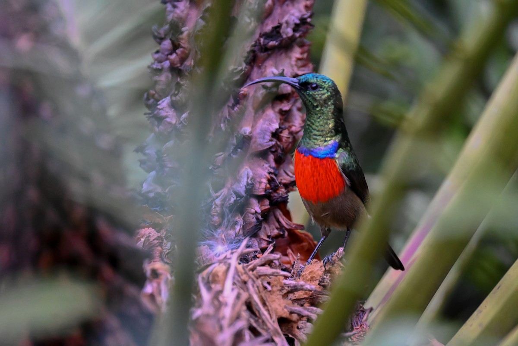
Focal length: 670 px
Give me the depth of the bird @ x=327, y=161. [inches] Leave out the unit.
13.0
